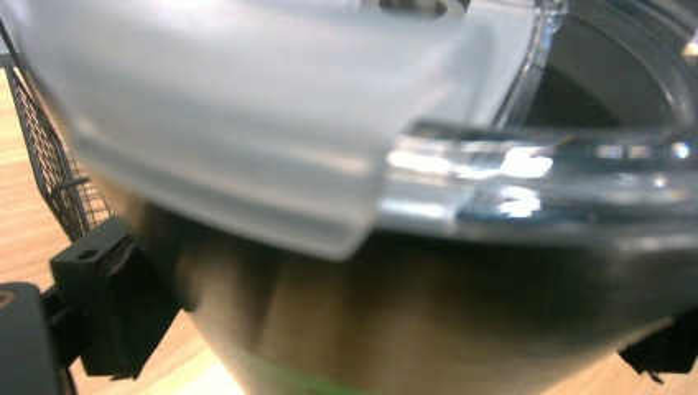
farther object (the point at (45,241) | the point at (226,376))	point at (45,241)
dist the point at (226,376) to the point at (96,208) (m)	0.16
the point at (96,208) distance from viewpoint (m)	0.26
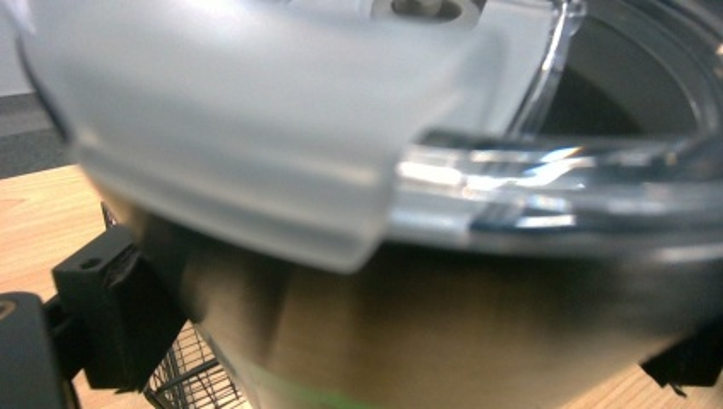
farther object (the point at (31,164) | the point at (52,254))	point at (31,164)
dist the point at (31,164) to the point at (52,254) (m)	1.16
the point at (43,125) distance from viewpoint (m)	1.28
